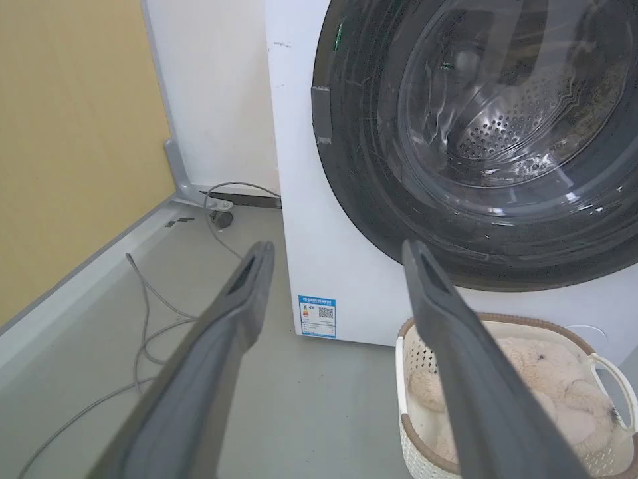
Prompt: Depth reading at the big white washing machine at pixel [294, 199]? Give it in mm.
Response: Around 482 mm.

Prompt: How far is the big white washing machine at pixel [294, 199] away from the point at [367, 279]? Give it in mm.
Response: Around 181 mm.

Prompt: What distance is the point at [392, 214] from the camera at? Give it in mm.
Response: Around 433 mm.

